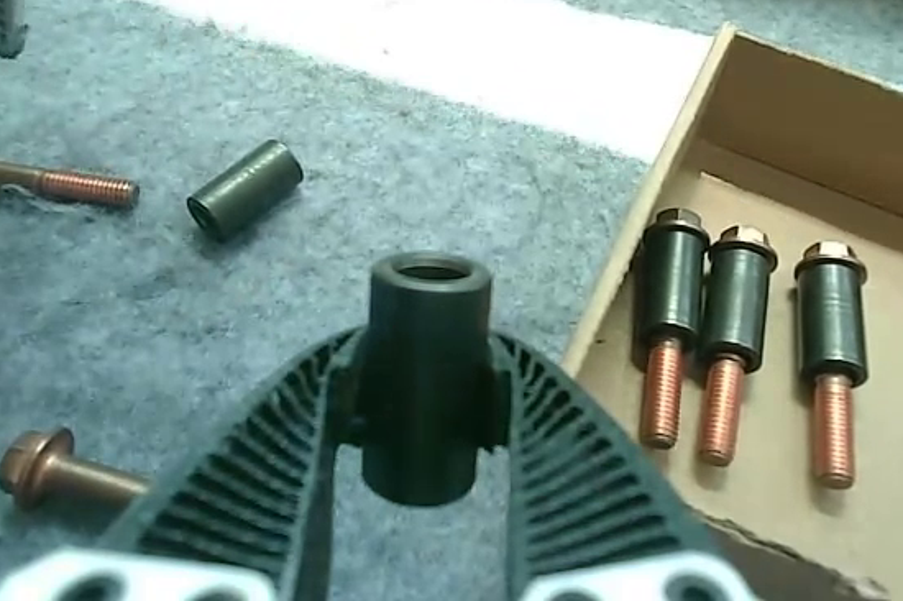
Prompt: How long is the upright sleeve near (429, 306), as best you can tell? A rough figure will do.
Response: ~4 cm

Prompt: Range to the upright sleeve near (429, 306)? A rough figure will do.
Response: ~11 cm

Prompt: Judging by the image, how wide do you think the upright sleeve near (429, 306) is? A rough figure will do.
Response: ~2 cm

